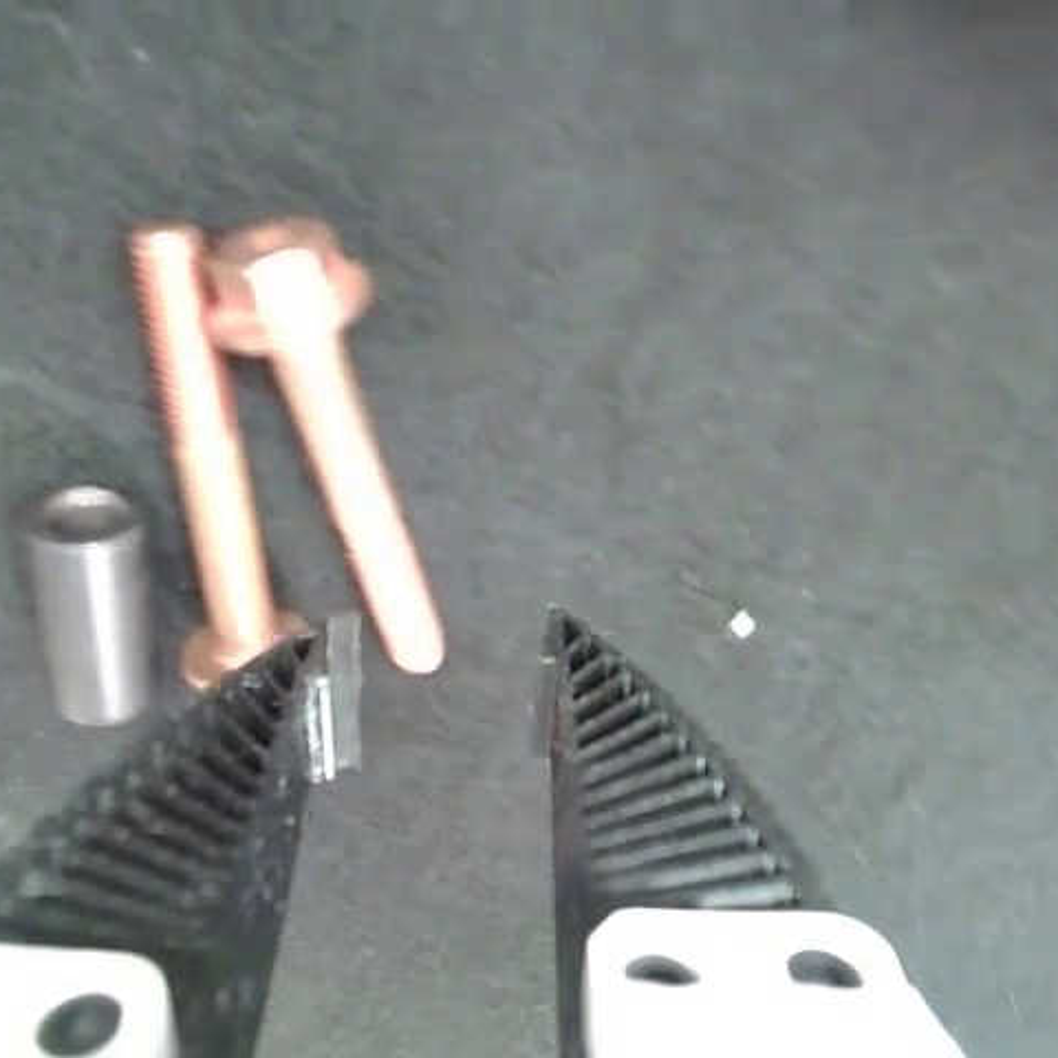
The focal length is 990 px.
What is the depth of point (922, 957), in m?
0.208
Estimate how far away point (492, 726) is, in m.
0.174
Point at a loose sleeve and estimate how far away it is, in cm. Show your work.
Pixel: (93, 607)
Endpoints: (37, 615), (148, 596)
Span in the image = √((148 - 37)² + (615 - 596)²) = 113 px
True span ≈ 1.8 cm
Distance = focal length × true span / span in the image = 990 × 1.8 / 113 = 15.8 cm
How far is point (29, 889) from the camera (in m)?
0.083
